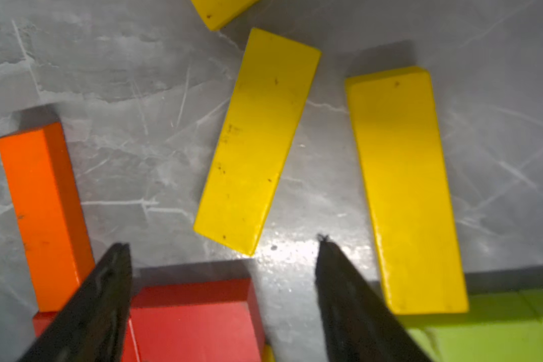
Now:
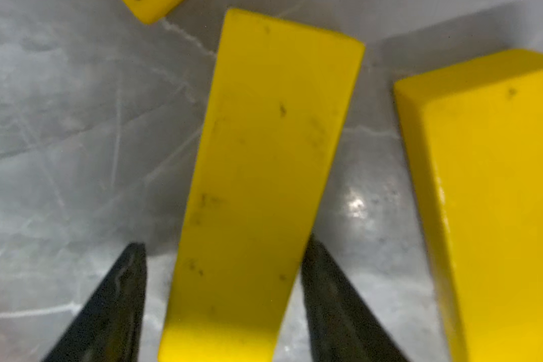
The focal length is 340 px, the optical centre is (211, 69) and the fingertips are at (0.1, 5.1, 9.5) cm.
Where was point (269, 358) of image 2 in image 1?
[258, 233]
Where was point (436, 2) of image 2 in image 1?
[368, 35]
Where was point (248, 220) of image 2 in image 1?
[253, 143]
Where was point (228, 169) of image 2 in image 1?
[244, 112]
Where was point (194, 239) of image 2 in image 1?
[222, 151]
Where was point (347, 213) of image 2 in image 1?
[316, 158]
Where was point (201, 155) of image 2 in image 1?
[230, 108]
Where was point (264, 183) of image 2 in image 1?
[263, 122]
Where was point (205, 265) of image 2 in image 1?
[226, 167]
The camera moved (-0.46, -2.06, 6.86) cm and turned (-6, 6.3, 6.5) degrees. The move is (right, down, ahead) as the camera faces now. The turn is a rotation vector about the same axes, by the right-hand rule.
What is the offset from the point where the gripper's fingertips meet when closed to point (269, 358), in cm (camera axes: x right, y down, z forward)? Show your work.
In image 1: (258, 233)
Lens distortion: small
Without the rotation = (258, 233) rotated by (6, -6.3, -6.5) degrees = (234, 186)
Shift in y = 186 - 358 = -172 px
Pixels from centre = 186 - 69 = 117 px
Depth = (focal length * move down - pixels from centre * move ahead) / shift = (340 * (-2.06) - 117 * 6.86) / (-172) = (-700.4 - 802.62) / (-172) = -1503.02 / (-172) = 8.7 cm
Right of the camera ~ 1.5 cm
Down from the camera ~ 6.9 cm
Offset = (right, down, depth) - fingertips = (1.5, 6.9, 8.7) - (0.1, 5.1, 9.5) = (1.4, 1.8, -0.8) cm
Between the fingers? maybe
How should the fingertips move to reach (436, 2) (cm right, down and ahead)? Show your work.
In image 1: (368, 35)
Lens distortion: small
Without the rotation = (368, 35) rotated by (6, -6.3, -6.5) degrees = (320, -14)
Shift in x = 320 - 436 = -116 px
Pixels from centre = 320 - 211 = 109 px
Depth = (focal length * move right - pixels from centre * move ahead) / shift = (340 * (-0.46) - 109 * 6.86) / (-116) = (-156.4 - 747.74) / (-116) = -904.14 / (-116) = 7.8 cm
Right of the camera = (x - centre x) * depth / focal length = (436 - 211) * 7.8 / 340 = 5.2 cm
Down from the camera = (y - centre y) * depth / focal length = (2 - 69) * 7.8 / 340 = -1.5 cm
Offset = (right, down, depth) - fingertips = (5.2, -1.5, 7.8) - (0.1, 5.1, 9.5) = (5.1, -6.6, -1.7) cm
Between the fingers? no
